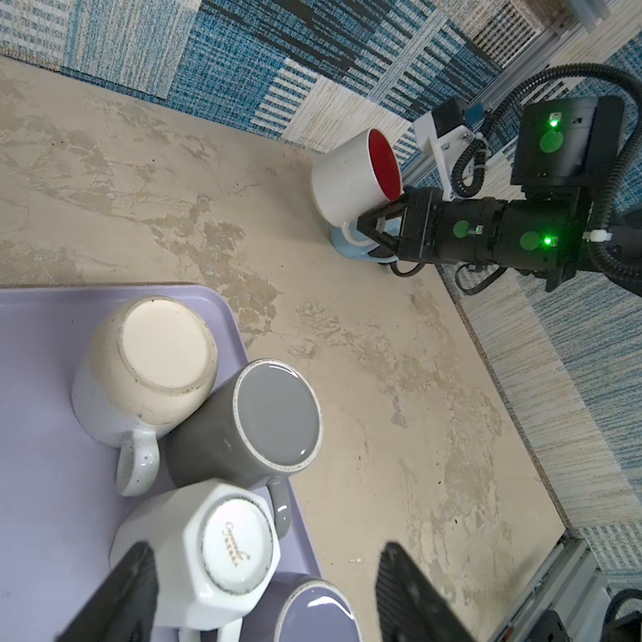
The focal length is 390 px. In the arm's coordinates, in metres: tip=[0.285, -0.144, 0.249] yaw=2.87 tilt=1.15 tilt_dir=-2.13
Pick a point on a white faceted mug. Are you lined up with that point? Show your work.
White faceted mug: at (218, 549)
Going straight down, the gripper lands at: (76, 608)
Error right in the picture ≈ 0.046 m
Error up in the picture ≈ 0.022 m
Picture right, in the arm's axes = (cos(yaw), sin(yaw)) = (cos(2.87), sin(2.87)) = (-0.963, 0.268)
Picture up, in the arm's axes = (-sin(yaw), cos(yaw)) = (-0.268, -0.963)
Move = error right × picture right + error up × picture up = 0.046 × (-0.963, 0.268) + 0.022 × (-0.268, -0.963) = (-0.050, -0.009) m
Target = tip + move = (0.285, -0.144) + (-0.050, -0.009) = (0.235, -0.153) m
Distance to move = √((-0.050)² + (-0.009)²) = 0.051 m
Lined up (within 0.02 m)? 0.051 ≥ 0.02, so no
